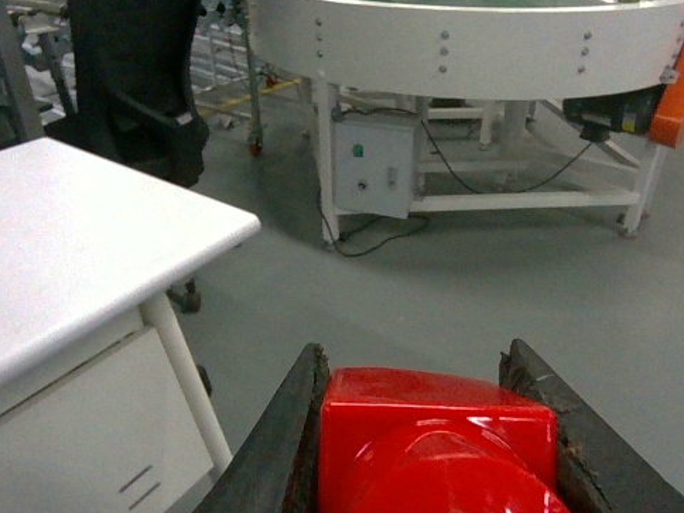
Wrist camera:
- What's the camera depth reading for pixel (177, 447)?
- about 830 millimetres
- Estimate the distance between the camera and the block located at (445, 476).
- about 62 millimetres
- For this photo, is pixel (537, 376) or pixel (105, 437) closer to the camera?
- pixel (537, 376)
- Is the gap between the camera and pixel (147, 356) smaller than 470 millimetres?
- no
